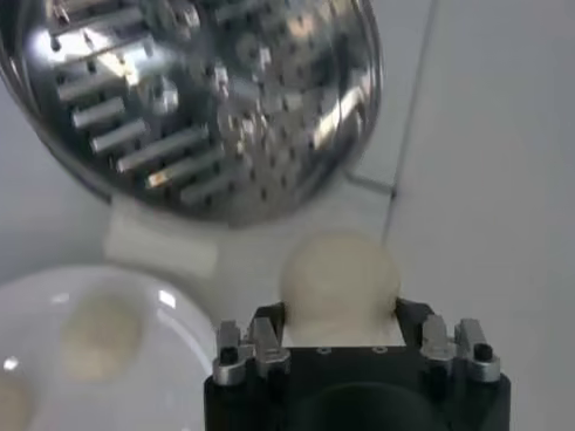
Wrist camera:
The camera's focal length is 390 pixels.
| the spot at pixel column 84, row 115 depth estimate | 32.3 centimetres |
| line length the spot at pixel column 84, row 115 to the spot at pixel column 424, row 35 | 56.0 centimetres |
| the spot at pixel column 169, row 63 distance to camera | 35.0 centimetres |
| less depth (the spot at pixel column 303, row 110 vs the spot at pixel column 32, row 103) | the spot at pixel column 32, row 103 |
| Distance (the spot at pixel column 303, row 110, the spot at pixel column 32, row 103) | 21.8 centimetres |
